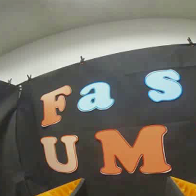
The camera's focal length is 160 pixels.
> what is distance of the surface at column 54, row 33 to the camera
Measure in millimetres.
1749 mm.
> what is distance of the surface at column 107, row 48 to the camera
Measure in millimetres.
1407 mm.
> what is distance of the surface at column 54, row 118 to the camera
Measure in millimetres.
942 mm.
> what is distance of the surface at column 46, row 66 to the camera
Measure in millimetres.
1551 mm.
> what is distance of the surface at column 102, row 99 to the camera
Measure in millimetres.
846 mm.
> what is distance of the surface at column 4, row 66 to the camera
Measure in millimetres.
1891 mm.
